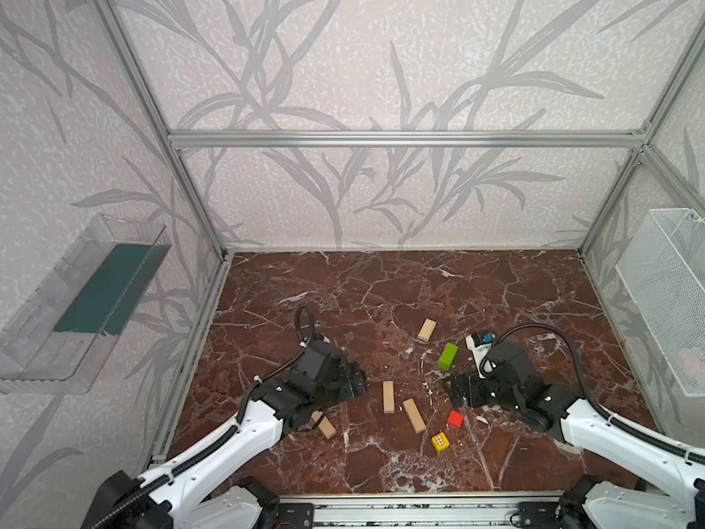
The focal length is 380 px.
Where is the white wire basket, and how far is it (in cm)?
(696, 331), 80.8 cm
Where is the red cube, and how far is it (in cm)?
(455, 418), 88.7 cm
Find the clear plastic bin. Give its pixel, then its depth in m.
(54, 339), 0.648 m
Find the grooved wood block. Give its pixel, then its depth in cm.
(429, 325), 104.6 cm
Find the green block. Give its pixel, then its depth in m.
(448, 354), 0.978 m
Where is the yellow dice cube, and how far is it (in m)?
(440, 441), 0.840 m
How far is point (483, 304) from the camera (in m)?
1.11
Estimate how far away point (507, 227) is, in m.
1.23
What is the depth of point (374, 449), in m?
0.85
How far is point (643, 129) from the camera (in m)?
0.95
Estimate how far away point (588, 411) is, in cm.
56.9
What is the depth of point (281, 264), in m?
1.21
